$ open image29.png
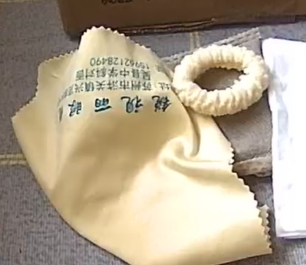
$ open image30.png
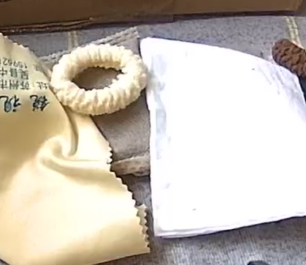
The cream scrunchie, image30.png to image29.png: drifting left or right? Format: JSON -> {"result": "right"}
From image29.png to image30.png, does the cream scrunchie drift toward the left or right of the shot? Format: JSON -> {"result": "left"}
